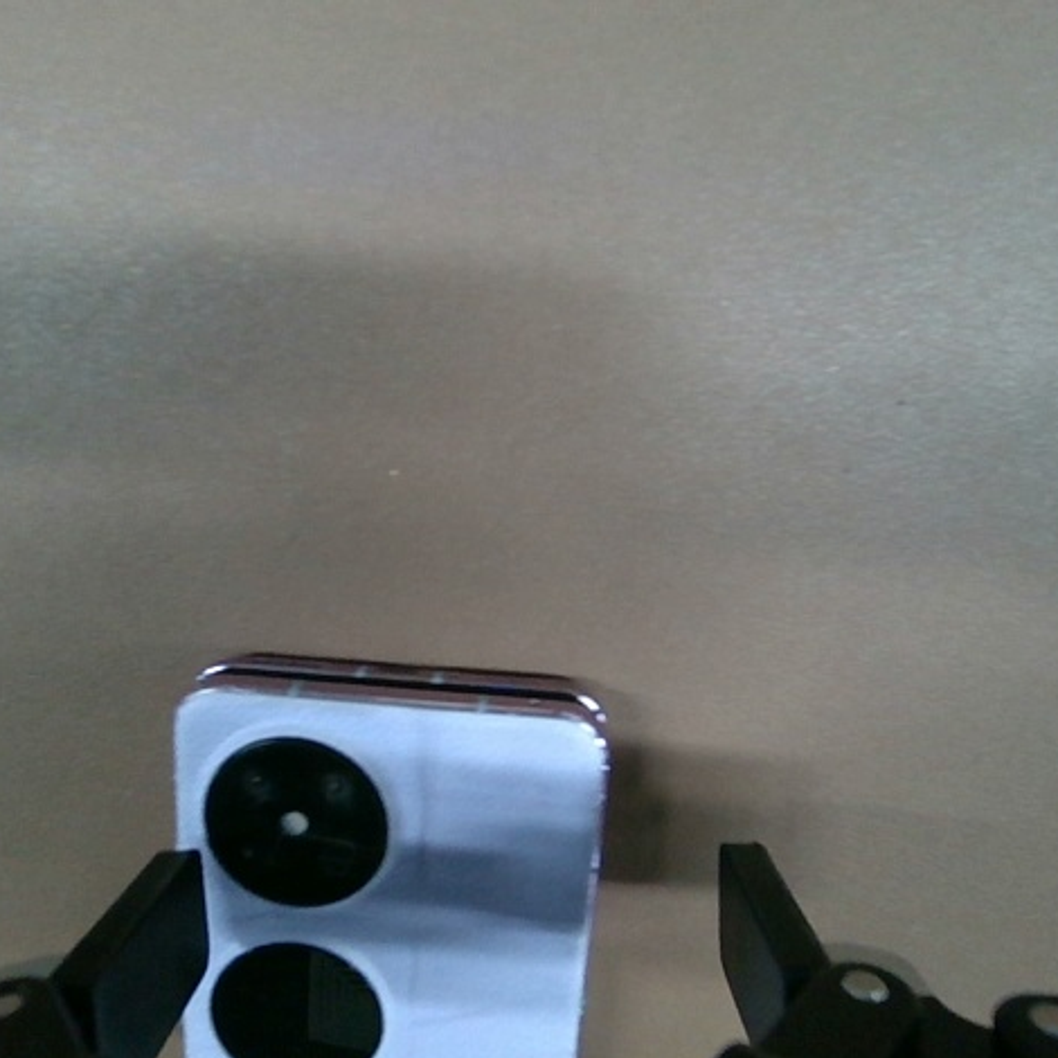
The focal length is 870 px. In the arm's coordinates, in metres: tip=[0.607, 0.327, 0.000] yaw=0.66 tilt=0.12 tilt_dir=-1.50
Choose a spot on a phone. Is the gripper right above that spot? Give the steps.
Phone: pixel (392, 822)
Spot straight below the gripper: (463, 860)
Error right in the picture ≈ -0.010 m
Error up in the picture ≈ 0.017 m
Picture right, in the arm's axes = (cos(yaw), sin(yaw)) = (cos(0.66), sin(0.66)) = (0.790, 0.613)
Picture up, in the arm's axes = (-sin(yaw), cos(yaw)) = (-0.613, 0.790)
Move = error right * picture right + error up * picture up = -0.010 * (0.790, 0.613) + 0.017 * (-0.613, 0.790) = (-0.018, 0.007) m
Target = tip + move = (0.607, 0.327) + (-0.018, 0.007) = (0.589, 0.334) m
Distance to move = sqrt((-0.018)^2 + 0.007^2) = 0.019 m
Lined up (within 0.02 m)? 0.019 < 0.02, so yes
